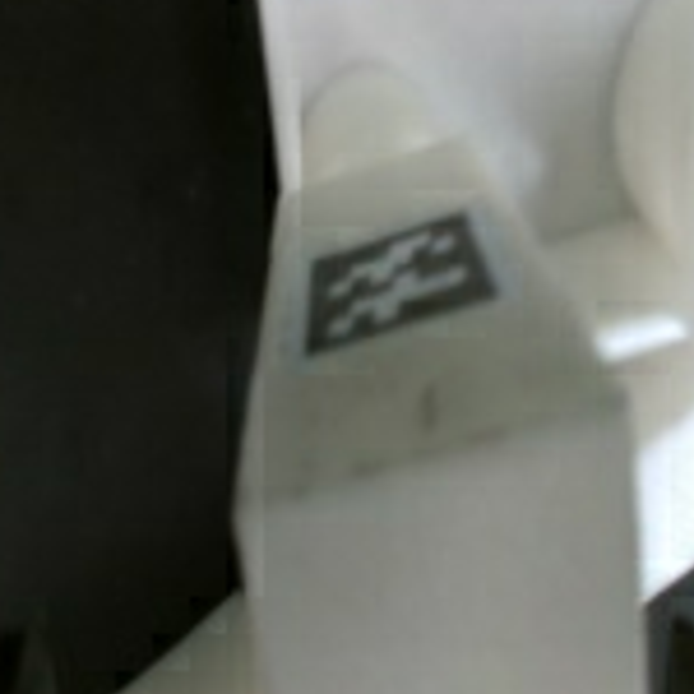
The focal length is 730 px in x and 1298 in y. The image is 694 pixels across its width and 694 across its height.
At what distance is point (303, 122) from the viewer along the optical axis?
14.3 cm

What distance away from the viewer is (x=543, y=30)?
146 millimetres

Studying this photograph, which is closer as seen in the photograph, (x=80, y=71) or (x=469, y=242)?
(x=469, y=242)

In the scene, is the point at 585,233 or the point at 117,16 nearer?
the point at 117,16

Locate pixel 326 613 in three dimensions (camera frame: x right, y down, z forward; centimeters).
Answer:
(-0.2, 1.2, 5.9)

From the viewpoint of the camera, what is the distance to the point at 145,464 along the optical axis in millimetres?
160

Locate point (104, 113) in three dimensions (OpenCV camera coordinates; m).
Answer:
(-0.048, -0.026, 0.140)

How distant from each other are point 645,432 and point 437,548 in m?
0.096

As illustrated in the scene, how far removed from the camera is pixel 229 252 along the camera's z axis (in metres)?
0.150

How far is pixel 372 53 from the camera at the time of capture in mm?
143

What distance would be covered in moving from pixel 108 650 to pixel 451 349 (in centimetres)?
12.7

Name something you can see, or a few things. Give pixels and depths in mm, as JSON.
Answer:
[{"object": "white bar", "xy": [409, 363], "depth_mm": 70}]

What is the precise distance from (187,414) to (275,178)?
0.116 feet

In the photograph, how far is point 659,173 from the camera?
0.479 feet

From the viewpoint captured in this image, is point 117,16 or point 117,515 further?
point 117,515

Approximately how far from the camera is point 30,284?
0.481ft

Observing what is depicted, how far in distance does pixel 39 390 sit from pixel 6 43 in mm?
42

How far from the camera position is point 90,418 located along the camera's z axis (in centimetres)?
15.6
